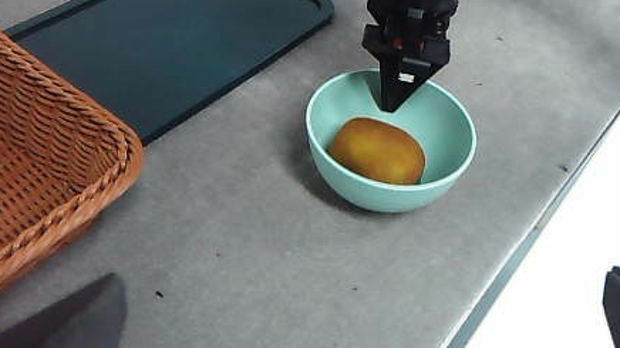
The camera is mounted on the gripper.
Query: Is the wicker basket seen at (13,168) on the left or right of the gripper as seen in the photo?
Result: left
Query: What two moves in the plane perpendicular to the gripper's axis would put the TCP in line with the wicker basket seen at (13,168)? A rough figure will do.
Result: left by 9 inches / down by 4 inches
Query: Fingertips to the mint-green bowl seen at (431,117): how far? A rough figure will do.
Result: ~14 inches
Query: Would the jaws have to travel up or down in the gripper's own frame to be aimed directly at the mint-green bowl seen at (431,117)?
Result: down
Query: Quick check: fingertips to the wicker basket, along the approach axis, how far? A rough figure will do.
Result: ~11 inches
